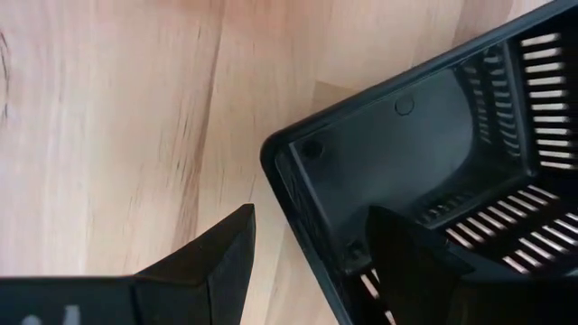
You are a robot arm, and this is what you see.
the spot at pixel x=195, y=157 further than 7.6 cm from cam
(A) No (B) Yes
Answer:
B
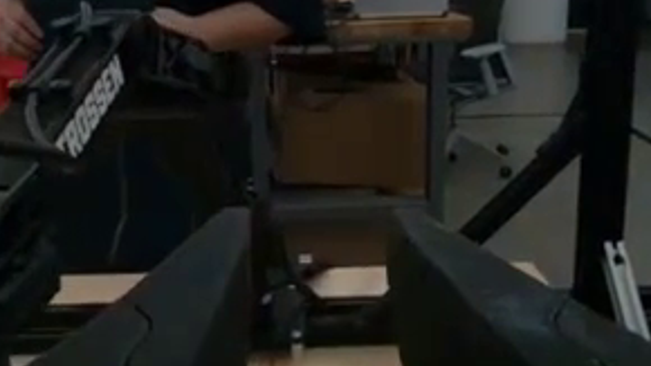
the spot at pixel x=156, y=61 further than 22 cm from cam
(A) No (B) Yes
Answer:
B
